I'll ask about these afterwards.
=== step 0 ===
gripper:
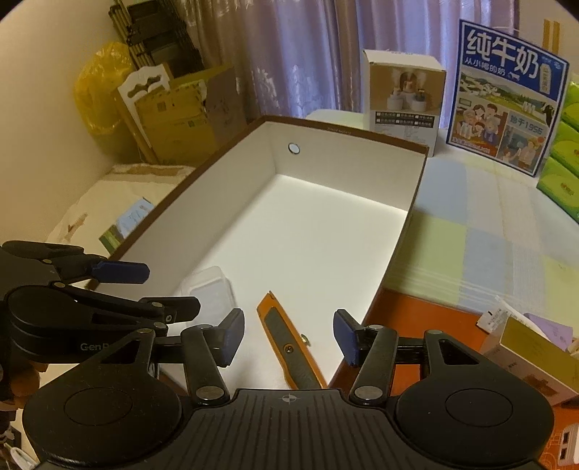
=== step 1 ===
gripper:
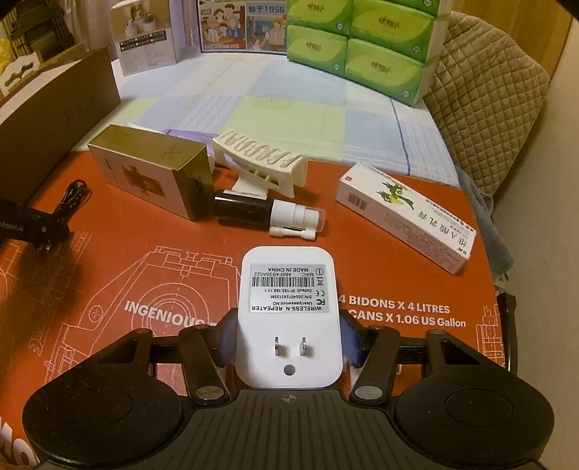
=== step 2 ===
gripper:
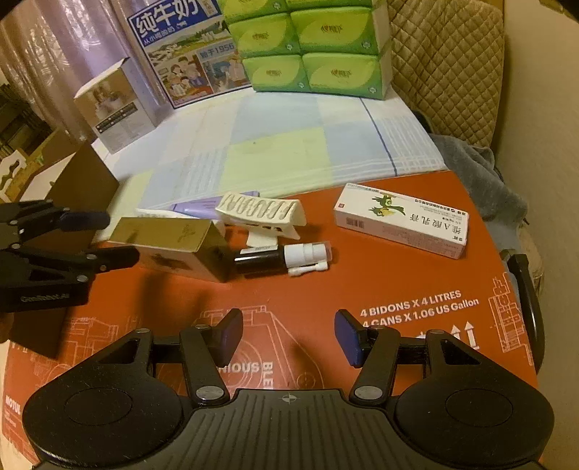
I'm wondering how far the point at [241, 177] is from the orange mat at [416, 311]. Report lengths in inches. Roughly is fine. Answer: about 10 inches
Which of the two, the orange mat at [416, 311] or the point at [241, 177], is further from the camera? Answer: the point at [241, 177]
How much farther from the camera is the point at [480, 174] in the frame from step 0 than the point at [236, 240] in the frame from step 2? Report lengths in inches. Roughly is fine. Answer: 5 inches
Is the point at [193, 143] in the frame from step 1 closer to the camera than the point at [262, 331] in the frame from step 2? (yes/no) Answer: yes
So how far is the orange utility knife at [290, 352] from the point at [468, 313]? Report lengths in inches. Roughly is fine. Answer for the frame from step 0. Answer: about 8 inches
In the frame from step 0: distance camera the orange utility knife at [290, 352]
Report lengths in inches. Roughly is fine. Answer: about 10 inches
